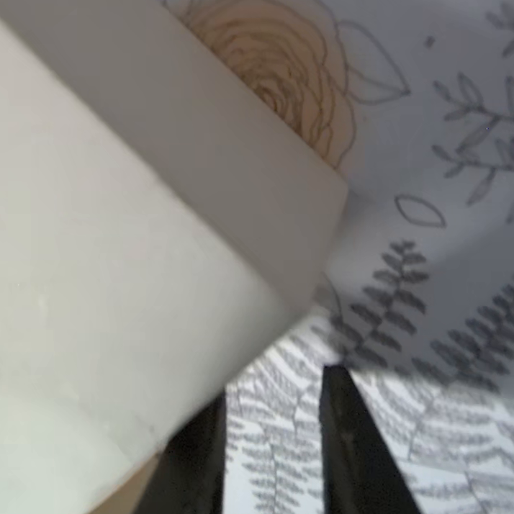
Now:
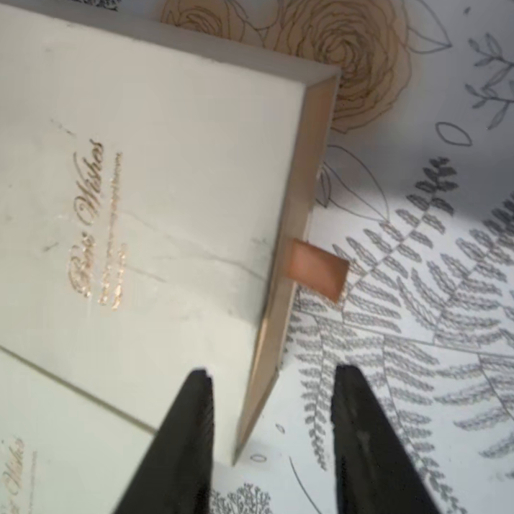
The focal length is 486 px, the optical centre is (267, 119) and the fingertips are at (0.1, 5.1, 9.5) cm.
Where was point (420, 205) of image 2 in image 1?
[381, 300]
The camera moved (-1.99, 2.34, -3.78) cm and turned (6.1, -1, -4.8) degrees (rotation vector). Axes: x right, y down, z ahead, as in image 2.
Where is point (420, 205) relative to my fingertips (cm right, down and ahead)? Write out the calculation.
In image 1: (381, 300)
Lens distortion: small
Corrected for the turn = (381, 300) rotated by (-6.1, 1, 4.8) degrees = (377, 372)
Parallax in y = 372 - 205 = 167 px
Pixels from centre = 372 - 119 = 253 px
Depth = (focal length * move down - pixels from centre * move ahead) / parallax = (486 * 2.34 - 253 * (-3.78)) / 167 = (1137.24 - (-956.34)) / 167 = 2093.58 / 167 = 12.5 cm
Right of the camera = (x - centre x) * depth / focal length = (420 - 267) * 12.5 / 486 = 3.9 cm
Down from the camera = (y - centre y) * depth / focal length = (205 - 119) * 12.5 / 486 = 2.2 cm
From the fingertips = (right, down, depth) - fingertips = (3.9, 2.2, 12.5) - (0.1, 5.1, 9.5) = (3.8, -2.9, 3.0) cm
Between the fingers? no
